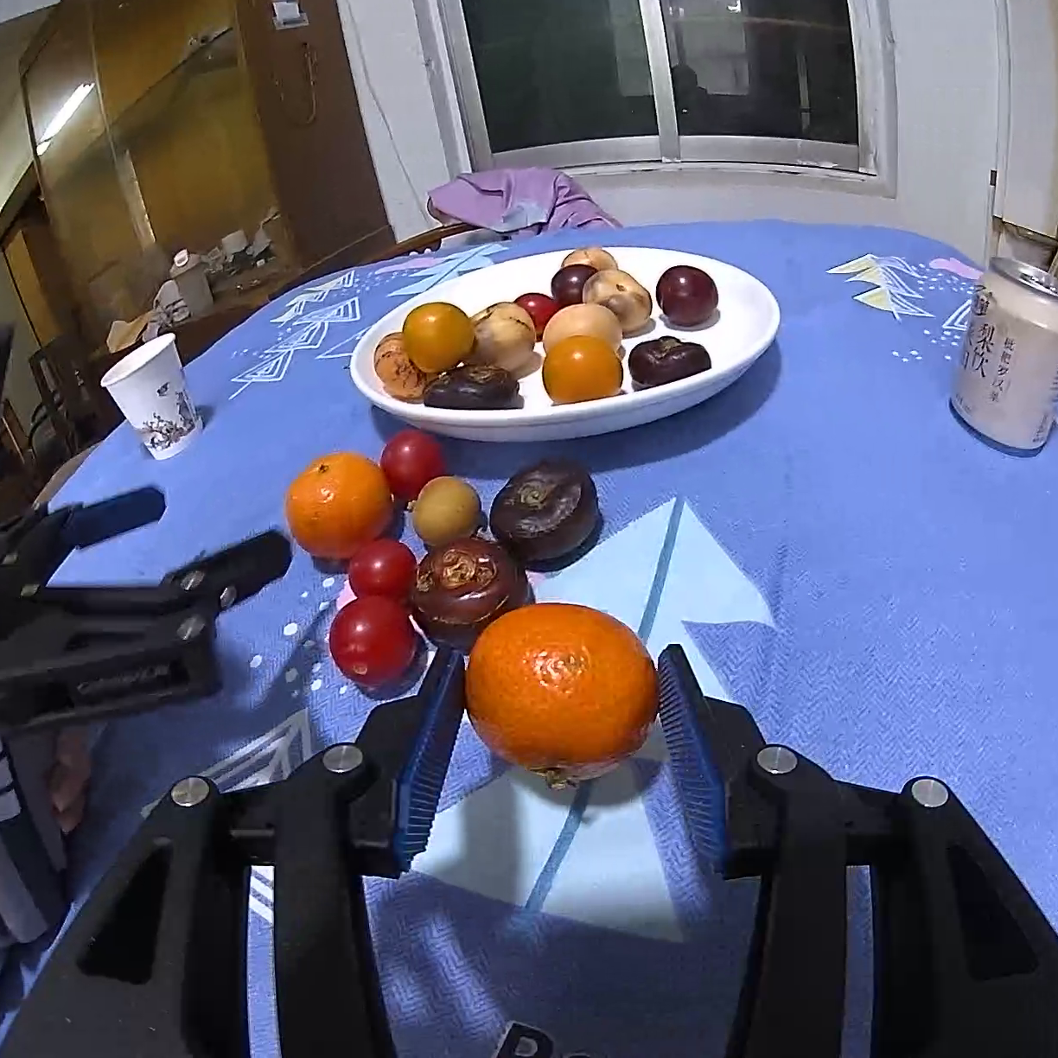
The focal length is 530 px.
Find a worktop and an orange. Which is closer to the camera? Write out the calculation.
Worktop: at (862, 539), depth ≈ 18.6 cm
Orange: at (559, 691), depth ≈ 10.3 cm
Compare the depths: 10.3 < 18.6
Closer: orange
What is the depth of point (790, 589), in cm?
17.6
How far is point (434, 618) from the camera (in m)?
0.17
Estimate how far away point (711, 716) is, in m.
0.09
